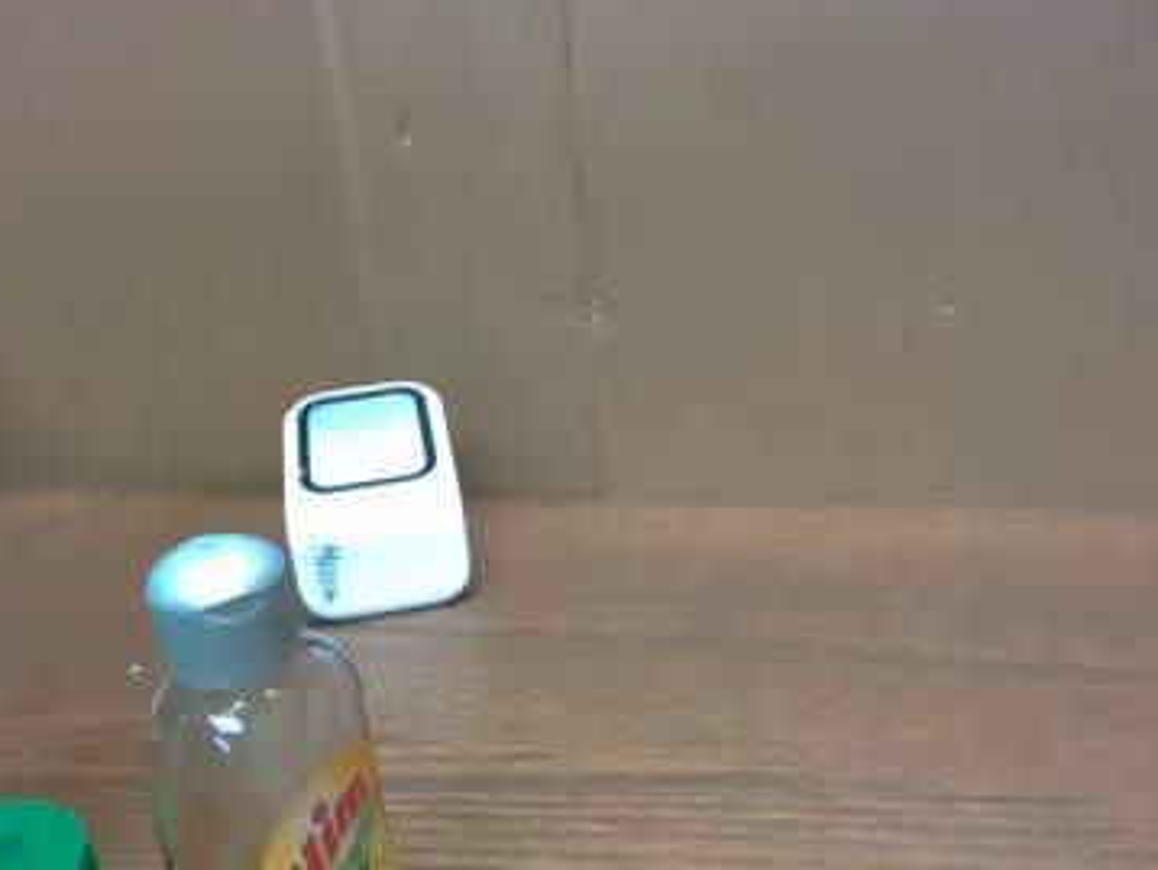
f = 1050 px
Is the scanner too wide to fit in a gripper that opens to 3.8 cm?
[A] Yes
[B] No

[A] Yes

Quick one: in the image, is the bottle down or up from the scanner?
[A] up
[B] down

[B] down

hey, quick one: which side does the bottle need to scoot toward to be centred horizontally in the picture?
[A] left
[B] right

[B] right

Does the scanner need moving right or left to be centred horizontally in the frame?
[A] left
[B] right

[B] right

to bring the scanner to the bottle, closer to camera or farther from camera?
[A] closer
[B] farther

[A] closer

